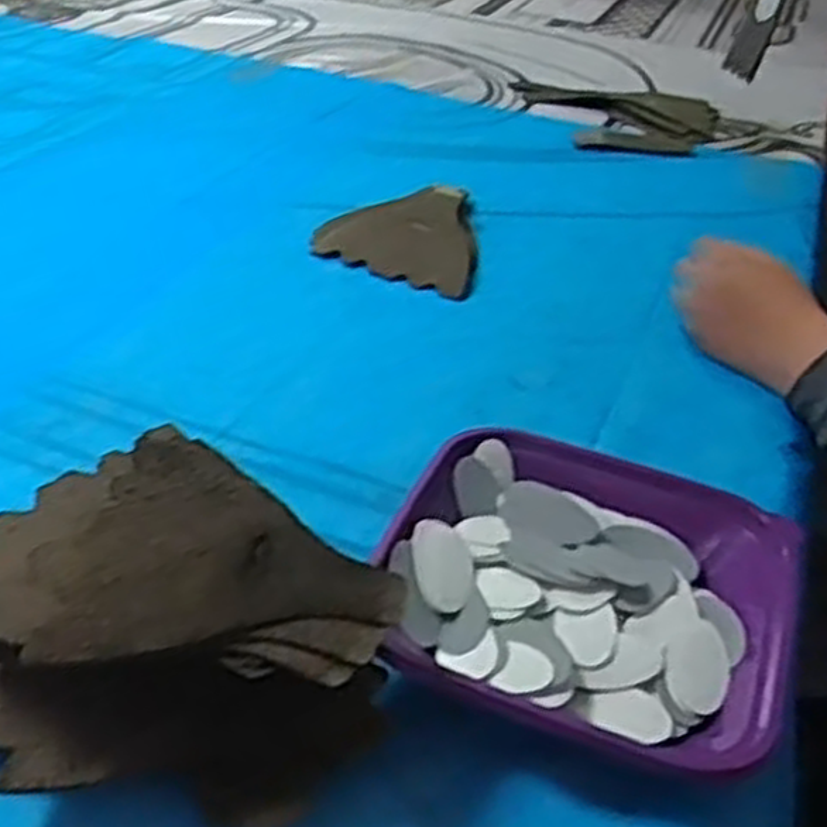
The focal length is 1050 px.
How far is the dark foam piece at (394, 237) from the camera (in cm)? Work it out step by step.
Opposite edges: (313, 232), (474, 283)
Real size ≈ 13.8 cm
Apparent size = √((474 − 313)² + (283 − 232)²) = 169 px
Depth = focal length × real size ÷ apparent size = 1050 × 13.8 ÷ 169 = 85.7 cm
